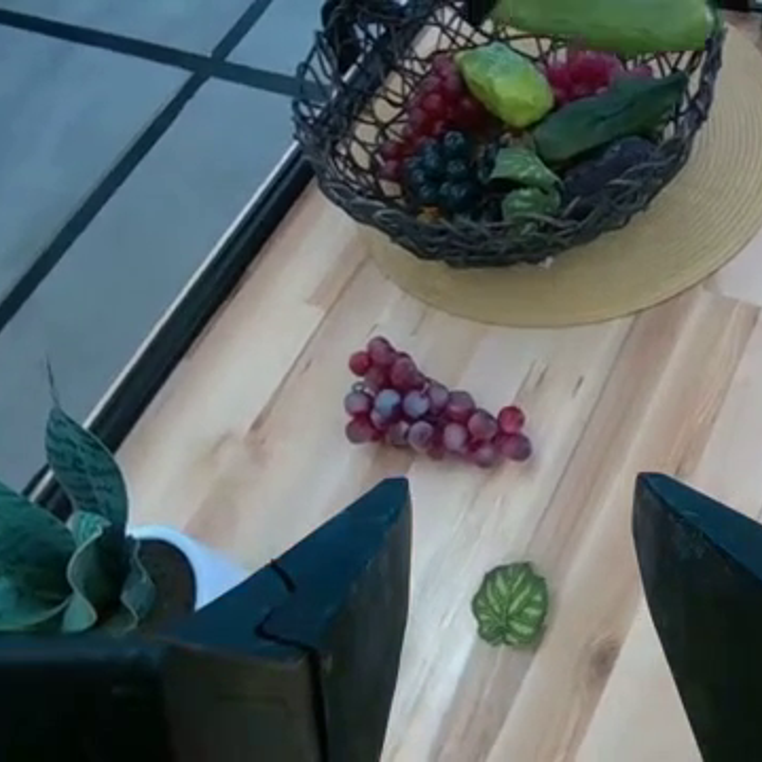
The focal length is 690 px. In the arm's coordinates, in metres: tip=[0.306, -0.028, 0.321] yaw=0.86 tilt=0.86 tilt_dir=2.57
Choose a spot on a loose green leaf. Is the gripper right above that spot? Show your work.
Loose green leaf: pixel (511, 604)
Going straight down, the gripper lands at: (571, 690)
Offset right in the picture: about -0.032 m
Offset up in the picture: about 0.048 m
Picture right, in the arm's axes = (cos(yaw), sin(yaw)) = (cos(0.86), sin(0.86)) = (0.652, 0.758)
Picture up, in the arm's axes = (-sin(yaw), cos(yaw)) = (-0.758, 0.652)
Move = offset right * picture right + offset up * picture up = -0.032 * (0.652, 0.758) + 0.048 * (-0.758, 0.652) = (-0.057, 0.007) m
Goal = tip + move = (0.306, -0.028) + (-0.057, 0.007) = (0.249, -0.021) m
Distance to move = sqrt((-0.057)^2 + 0.007^2) = 0.057 m
Lined up (within 0.02 m)? 0.057 >= 0.02, so no
